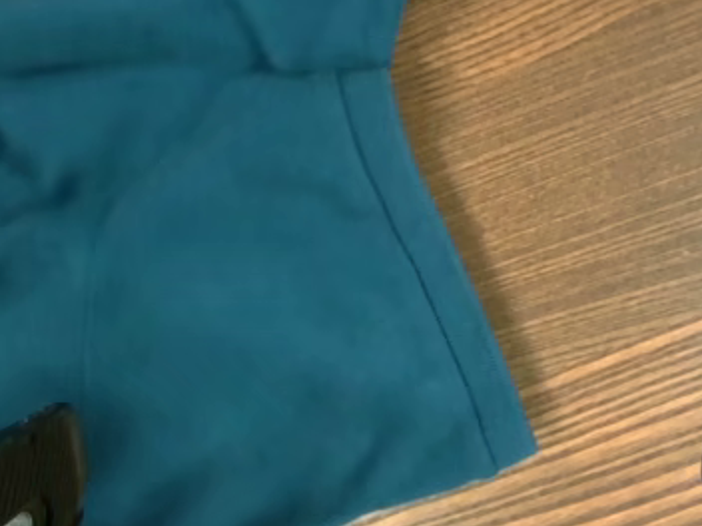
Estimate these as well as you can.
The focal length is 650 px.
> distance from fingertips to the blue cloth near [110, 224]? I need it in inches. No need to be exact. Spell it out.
Nine inches.
